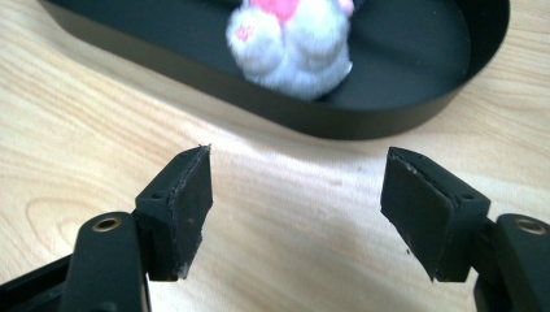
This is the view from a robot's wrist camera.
In this image, is the spot at (174, 250) over 3 cm away from the camera? -> Yes
Which is nearer in depth, the spot at (432, 161) or the spot at (287, 232)? Use a full sentence. -> From the camera's viewpoint, the closer of the spot at (432, 161) and the spot at (287, 232) is the spot at (432, 161).
camera to the spot at (520, 206) distance pls
Use a full sentence. -> The camera is separated from the spot at (520, 206) by 12.8 cm.
For this image, determine the depth of the spot at (394, 243). Use a full sentence. -> The distance from the camera to the spot at (394, 243) is 12.3 cm.
Check which of the spot at (252, 230) and the spot at (407, 38) is farther from the camera. Use a full sentence. -> Between the spot at (252, 230) and the spot at (407, 38), the more distant from the lens is the spot at (407, 38).
Work out how far the spot at (174, 250) is from the spot at (287, 232). Use a full sentence. -> The distance of the spot at (174, 250) from the spot at (287, 232) is about 6.7 cm.
